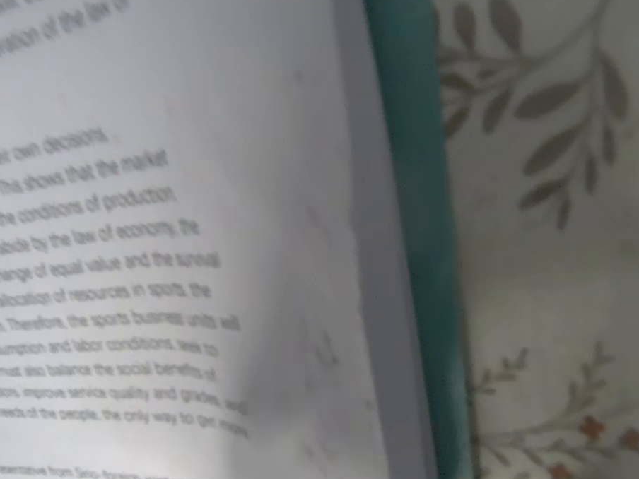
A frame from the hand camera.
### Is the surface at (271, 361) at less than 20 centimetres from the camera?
Yes

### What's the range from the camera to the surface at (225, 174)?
I'd estimate 8.7 centimetres.

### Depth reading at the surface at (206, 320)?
That's 9.5 centimetres.

